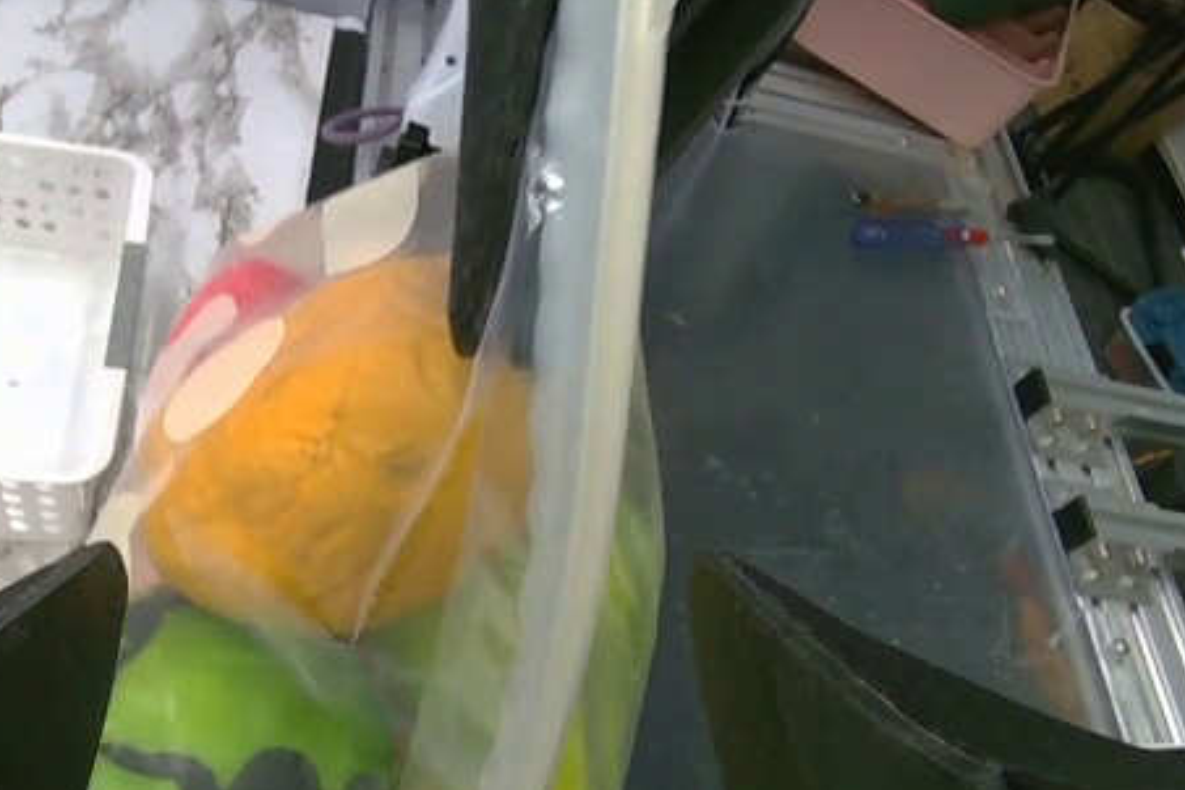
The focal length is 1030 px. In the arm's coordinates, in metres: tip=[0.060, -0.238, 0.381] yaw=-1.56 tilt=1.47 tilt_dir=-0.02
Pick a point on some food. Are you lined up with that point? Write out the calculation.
Food: at (317, 461)
Spot straight below the gripper: (387, 608)
Offset right in the image ≈ -0.014 m
Offset up in the image ≈ 0.020 m
Image right, in the arm's axes = (cos(yaw), sin(yaw)) = (cos(-1.56), sin(-1.56)) = (0.011, -1.000)
Image up, in the arm's axes = (-sin(yaw), cos(yaw)) = (1.000, 0.011)
Move = offset right × image right + offset up × image up = -0.014 × (0.011, -1.000) + 0.020 × (1.000, 0.011) = (0.020, 0.014) m
Goal = tip + move = (0.060, -0.238) + (0.020, 0.014) = (0.080, -0.224) m
Distance to move = √(0.020² + 0.014²) = 0.024 m
Lined up (within 0.02 m)? 0.024 ≥ 0.02, so no
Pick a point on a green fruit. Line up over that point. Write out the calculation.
Green fruit: at (241, 783)
Spot straight below the gripper: (387, 608)
Offset right in the image ≈ -0.019 m
Offset up in the image ≈ -0.021 m
Image right, in the arm's axes = (cos(yaw), sin(yaw)) = (cos(-1.56), sin(-1.56)) = (0.011, -1.000)
Image up, in the arm's axes = (-sin(yaw), cos(yaw)) = (1.000, 0.011)
Move = offset right × image right + offset up × image up = -0.019 × (0.011, -1.000) + (-0.021) × (1.000, 0.011) = (-0.021, 0.019) m
Goal = tip + move = (0.060, -0.238) + (-0.021, 0.019) = (0.039, -0.219) m
Distance to move = √((-0.021)² + 0.019²) = 0.028 m
Lined up already (within 0.02 m)? 0.028 ≥ 0.02, so no
